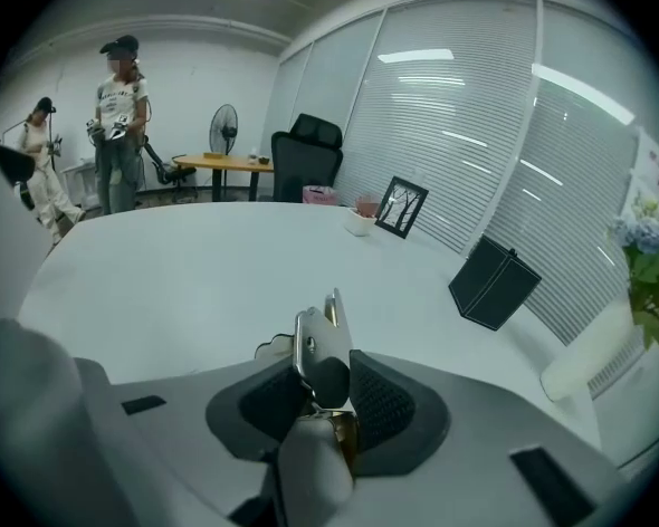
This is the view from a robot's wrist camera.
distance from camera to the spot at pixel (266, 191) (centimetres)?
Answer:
The camera is 246.0 centimetres from the spot at pixel (266, 191).
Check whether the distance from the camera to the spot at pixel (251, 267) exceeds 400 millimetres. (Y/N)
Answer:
N
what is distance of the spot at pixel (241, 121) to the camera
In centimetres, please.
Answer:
Approximately 214.3 centimetres.
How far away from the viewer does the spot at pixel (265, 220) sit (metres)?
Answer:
The camera is 0.311 metres from the spot at pixel (265, 220).
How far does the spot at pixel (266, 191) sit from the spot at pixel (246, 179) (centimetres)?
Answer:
Approximately 71.9 centimetres.
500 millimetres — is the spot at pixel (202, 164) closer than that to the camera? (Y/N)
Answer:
N
